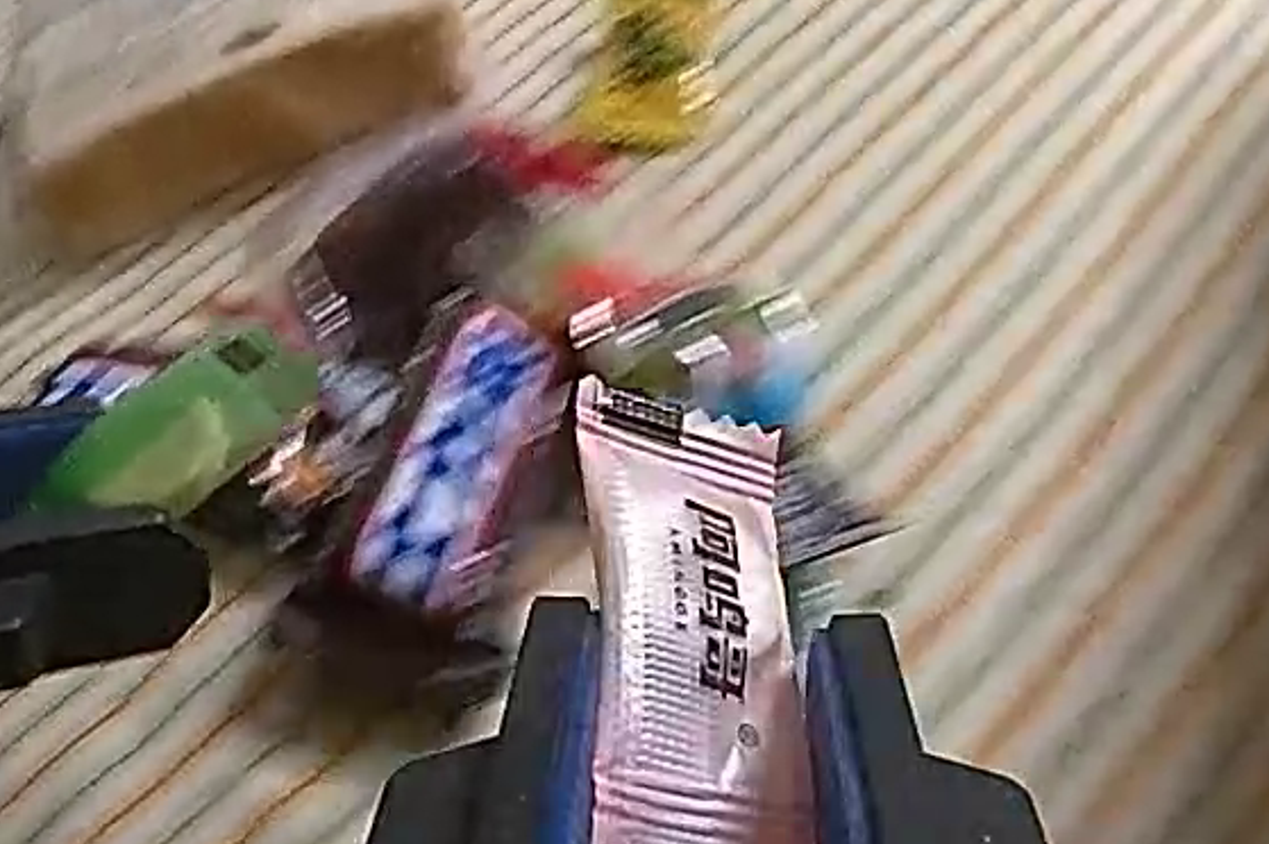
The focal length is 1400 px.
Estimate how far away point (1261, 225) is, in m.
0.25
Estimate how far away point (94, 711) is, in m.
0.21
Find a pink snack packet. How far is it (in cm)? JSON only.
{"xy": [700, 722], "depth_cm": 11.3}
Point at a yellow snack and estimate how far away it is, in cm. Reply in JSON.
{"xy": [650, 87], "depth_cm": 29.9}
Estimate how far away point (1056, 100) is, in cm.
28.0
